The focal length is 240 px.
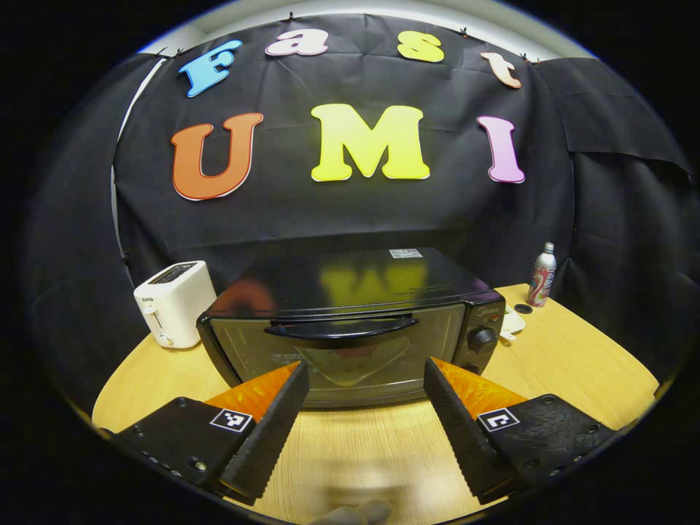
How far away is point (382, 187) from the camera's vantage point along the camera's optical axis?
0.580 metres

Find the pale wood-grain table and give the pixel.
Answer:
(564,364)

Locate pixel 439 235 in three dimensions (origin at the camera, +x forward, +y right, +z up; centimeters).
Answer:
(61.6, 25.0, 8.7)

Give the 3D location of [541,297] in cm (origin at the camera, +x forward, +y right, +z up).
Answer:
(41.2, 45.5, -9.2)

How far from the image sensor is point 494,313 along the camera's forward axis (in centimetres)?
19.3

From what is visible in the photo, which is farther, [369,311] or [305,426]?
[305,426]

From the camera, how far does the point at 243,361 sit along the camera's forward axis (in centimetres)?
20.6

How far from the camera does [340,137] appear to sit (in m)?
0.548

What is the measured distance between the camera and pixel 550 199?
58.7 centimetres

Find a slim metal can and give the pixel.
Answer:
(542, 275)

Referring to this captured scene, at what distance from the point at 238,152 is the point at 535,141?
988 millimetres

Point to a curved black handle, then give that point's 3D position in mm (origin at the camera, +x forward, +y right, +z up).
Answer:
[340,329], at (178, -8, -61)

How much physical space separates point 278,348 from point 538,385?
37.5 cm

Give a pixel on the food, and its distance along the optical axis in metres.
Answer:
(351, 360), 0.212 metres

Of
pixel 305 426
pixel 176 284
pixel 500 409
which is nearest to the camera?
pixel 500 409

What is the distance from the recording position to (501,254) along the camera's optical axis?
643 mm

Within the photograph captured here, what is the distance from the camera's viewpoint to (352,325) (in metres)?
0.182

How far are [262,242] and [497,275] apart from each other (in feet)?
2.415

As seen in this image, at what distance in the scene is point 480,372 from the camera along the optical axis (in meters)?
0.221

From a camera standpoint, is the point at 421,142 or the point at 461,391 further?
the point at 421,142

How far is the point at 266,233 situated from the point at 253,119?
1.290ft
